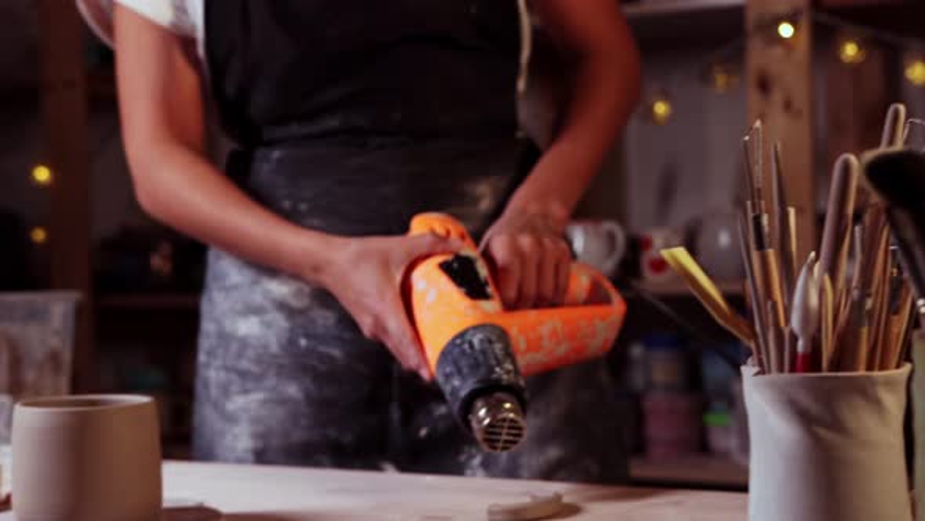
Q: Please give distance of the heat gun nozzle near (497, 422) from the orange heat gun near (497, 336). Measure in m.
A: roughly 0.12 m
